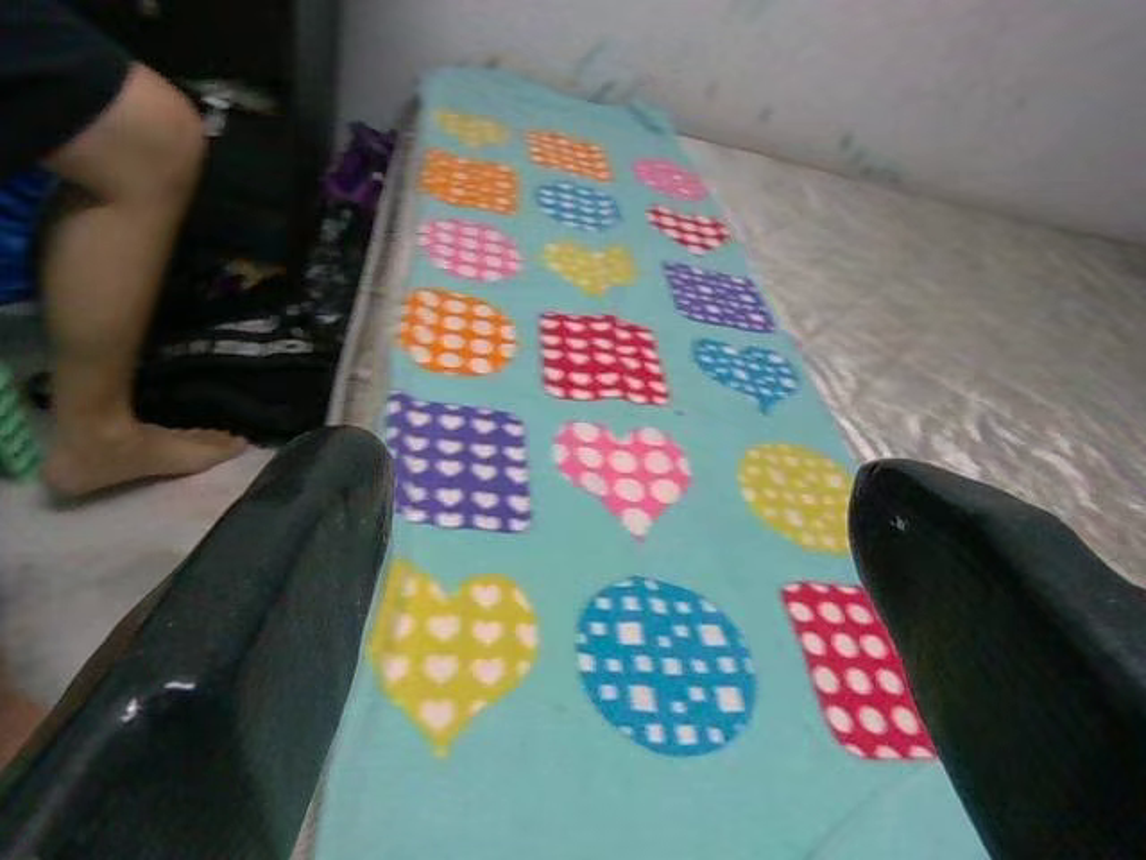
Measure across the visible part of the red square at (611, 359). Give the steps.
Physical size ≈ 12.7 cm
Edges: (543, 355), (660, 362)
Size in the image = sqrt((660 - 543)^2 + (362 - 355)^2) = 117 px
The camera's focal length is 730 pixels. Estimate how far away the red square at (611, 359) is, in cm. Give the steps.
Depth = focal length * physical size / size in the image = 730 * 12.7 / 117 = 79.2 cm
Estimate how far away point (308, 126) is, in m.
1.057
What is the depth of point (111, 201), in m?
0.768
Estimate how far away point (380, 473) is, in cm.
9.5
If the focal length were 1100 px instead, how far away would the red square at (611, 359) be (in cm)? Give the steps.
Depth = focal length * physical size / size in the image = 1100 * 12.7 / 117 = 119.4 cm
